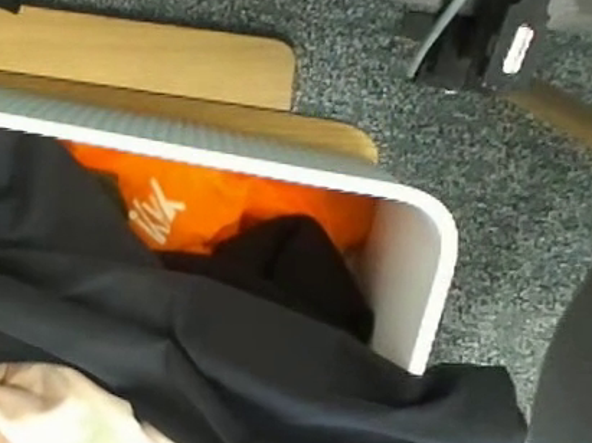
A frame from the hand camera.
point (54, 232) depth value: 0.522 m
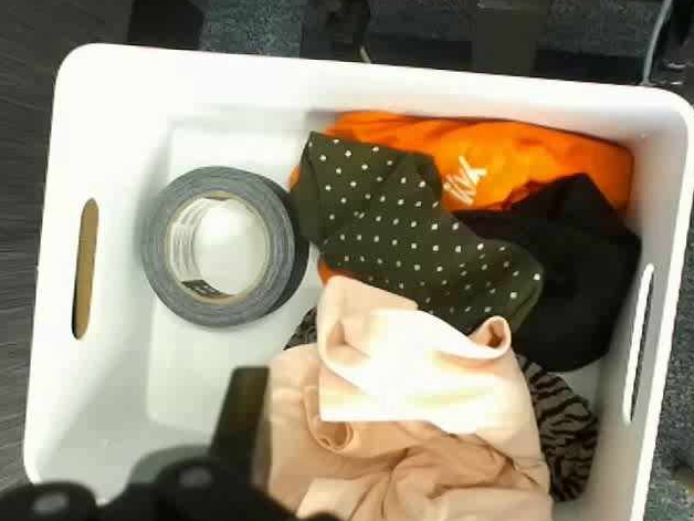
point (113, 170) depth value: 0.575 m
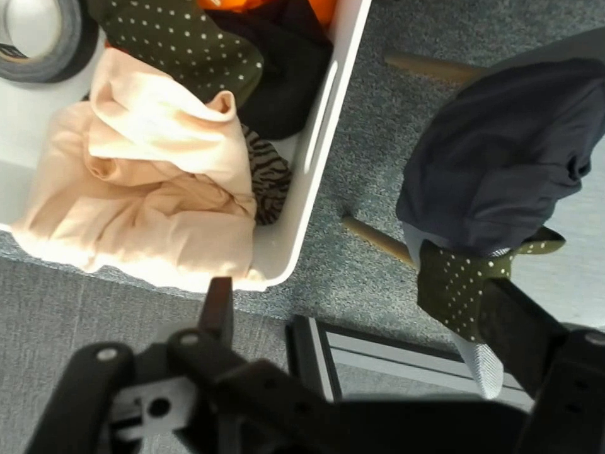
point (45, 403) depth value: 1.406 m
